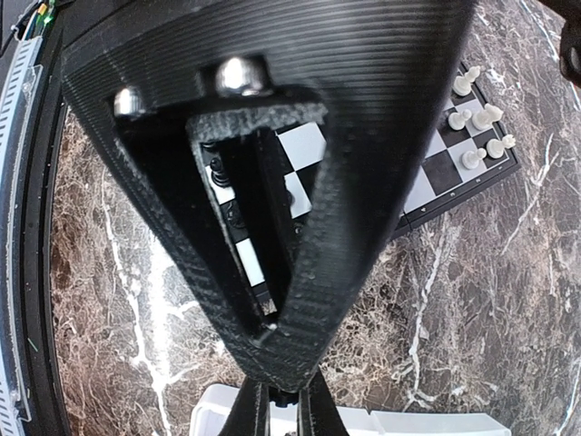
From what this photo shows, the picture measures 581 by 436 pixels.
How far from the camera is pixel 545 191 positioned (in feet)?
0.809

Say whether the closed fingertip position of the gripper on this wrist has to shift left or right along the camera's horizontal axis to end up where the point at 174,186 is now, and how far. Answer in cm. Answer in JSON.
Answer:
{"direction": "left", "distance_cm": 1.9}

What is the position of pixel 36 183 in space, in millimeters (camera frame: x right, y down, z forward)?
(-247, -36, 245)

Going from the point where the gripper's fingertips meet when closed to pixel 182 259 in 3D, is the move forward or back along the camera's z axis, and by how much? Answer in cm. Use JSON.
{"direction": "back", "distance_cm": 3.7}

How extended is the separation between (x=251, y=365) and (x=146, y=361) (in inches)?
8.32

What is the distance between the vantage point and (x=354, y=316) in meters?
0.233

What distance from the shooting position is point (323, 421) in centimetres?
6.2

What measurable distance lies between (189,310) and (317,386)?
18.3cm

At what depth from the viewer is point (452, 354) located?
228 mm

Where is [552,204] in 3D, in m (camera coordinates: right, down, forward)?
(0.288, -0.015, 0.245)

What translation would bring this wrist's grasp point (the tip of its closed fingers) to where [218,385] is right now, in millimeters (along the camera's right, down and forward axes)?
(-51, 81, 127)

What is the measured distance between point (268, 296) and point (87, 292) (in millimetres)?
163

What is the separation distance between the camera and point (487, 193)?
0.806ft

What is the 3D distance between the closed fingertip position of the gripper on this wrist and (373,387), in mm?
176

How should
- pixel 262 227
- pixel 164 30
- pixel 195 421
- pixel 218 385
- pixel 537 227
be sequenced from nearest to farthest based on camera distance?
1. pixel 164 30
2. pixel 262 227
3. pixel 195 421
4. pixel 218 385
5. pixel 537 227

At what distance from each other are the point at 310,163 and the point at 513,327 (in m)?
0.249

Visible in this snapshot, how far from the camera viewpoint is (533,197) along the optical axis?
0.246m

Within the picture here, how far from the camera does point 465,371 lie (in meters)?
0.226

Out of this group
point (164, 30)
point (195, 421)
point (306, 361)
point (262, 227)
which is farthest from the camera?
point (195, 421)

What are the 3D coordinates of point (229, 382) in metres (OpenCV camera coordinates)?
(-0.043, 0.133, 0.226)

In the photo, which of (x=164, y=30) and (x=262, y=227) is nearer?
(x=164, y=30)

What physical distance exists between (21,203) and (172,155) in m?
0.314

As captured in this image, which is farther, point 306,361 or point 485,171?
point 485,171

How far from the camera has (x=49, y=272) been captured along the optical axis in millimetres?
235

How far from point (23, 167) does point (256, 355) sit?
334 millimetres

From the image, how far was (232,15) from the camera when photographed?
3.1cm
